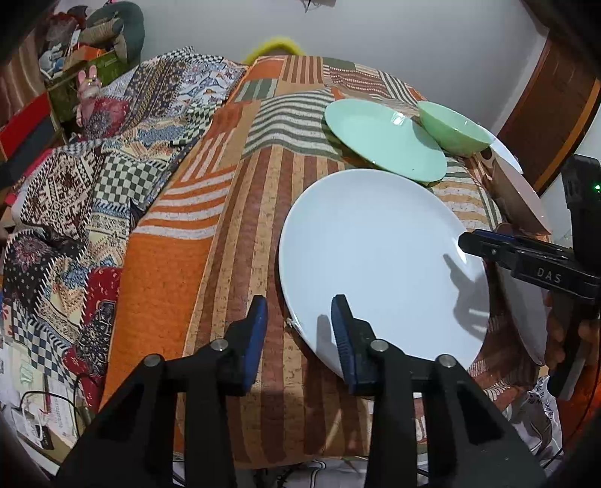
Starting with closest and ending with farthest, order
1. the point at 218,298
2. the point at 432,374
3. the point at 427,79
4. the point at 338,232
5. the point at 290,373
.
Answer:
the point at 432,374
the point at 290,373
the point at 218,298
the point at 338,232
the point at 427,79

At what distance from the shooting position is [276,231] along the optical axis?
0.16 meters

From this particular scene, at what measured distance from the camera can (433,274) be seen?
0.17 meters

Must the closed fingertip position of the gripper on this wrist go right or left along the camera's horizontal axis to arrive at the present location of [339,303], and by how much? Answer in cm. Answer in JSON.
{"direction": "right", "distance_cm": 1.9}

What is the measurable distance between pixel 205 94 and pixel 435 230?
62.5cm

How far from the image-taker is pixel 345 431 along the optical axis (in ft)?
0.33

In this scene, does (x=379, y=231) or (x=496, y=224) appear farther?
(x=496, y=224)

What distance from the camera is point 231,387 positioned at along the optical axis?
0.06m

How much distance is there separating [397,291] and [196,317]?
0.14 metres

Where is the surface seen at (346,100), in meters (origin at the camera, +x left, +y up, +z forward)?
(-0.068, 0.214, 0.297)

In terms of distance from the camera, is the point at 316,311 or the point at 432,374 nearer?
the point at 432,374

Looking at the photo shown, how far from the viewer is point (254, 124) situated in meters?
0.28

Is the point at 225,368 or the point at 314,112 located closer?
the point at 225,368

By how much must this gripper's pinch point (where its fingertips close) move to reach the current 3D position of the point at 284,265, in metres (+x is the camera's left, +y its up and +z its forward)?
(0.010, 0.021, 0.010)

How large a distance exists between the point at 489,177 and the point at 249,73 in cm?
64.7

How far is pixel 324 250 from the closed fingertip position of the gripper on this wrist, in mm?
44

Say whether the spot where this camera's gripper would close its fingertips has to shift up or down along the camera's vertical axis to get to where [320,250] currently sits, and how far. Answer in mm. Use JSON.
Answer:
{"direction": "up", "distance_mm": 30}

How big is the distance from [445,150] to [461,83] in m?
1.80

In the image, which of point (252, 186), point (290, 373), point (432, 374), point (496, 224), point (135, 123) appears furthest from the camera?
point (135, 123)

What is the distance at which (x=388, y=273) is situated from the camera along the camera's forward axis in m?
0.17

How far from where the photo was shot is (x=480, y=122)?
1.48 m

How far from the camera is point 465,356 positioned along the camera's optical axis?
0.418 ft

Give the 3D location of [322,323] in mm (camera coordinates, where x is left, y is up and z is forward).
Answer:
(-13, -47, 129)

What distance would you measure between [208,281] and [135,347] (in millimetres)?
79

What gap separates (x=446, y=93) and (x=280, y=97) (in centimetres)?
182.3

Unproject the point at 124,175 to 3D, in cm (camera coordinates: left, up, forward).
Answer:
(33.0, 12.4, 32.3)

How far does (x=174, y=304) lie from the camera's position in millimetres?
144
